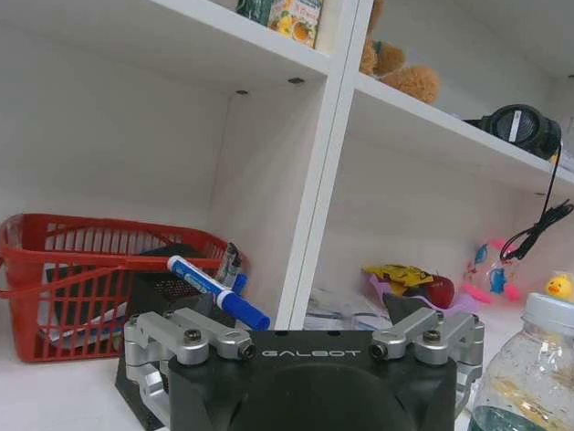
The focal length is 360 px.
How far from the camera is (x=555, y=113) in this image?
1071mm

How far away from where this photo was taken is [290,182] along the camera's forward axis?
0.390 meters

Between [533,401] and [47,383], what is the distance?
380 millimetres

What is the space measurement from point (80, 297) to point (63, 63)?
294 mm

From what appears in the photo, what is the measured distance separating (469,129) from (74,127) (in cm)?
52.9

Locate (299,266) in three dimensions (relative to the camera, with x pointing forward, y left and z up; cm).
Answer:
(38.5, -1.4, -5.4)

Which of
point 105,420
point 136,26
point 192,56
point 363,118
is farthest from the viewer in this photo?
point 363,118

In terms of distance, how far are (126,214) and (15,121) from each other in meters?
0.168

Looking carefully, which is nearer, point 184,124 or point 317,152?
point 317,152

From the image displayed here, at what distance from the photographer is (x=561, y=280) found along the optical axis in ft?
2.869

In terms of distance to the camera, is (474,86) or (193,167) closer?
(193,167)

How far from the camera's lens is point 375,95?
39.6 cm

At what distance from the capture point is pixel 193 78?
18.57 inches

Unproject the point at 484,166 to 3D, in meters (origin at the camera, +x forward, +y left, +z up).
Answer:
(0.746, -0.411, 0.102)

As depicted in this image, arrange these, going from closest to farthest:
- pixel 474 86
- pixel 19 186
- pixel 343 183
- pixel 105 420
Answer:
1. pixel 105 420
2. pixel 19 186
3. pixel 343 183
4. pixel 474 86

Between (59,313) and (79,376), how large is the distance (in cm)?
6.2

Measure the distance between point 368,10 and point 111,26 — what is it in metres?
0.254

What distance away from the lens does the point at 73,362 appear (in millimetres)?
347

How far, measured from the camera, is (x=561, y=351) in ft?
0.766

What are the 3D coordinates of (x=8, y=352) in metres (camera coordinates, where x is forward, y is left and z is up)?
(0.340, 0.272, -0.134)

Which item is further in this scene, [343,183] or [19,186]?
[343,183]

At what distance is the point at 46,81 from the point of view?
0.423 m

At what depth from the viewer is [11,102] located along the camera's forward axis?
409 mm
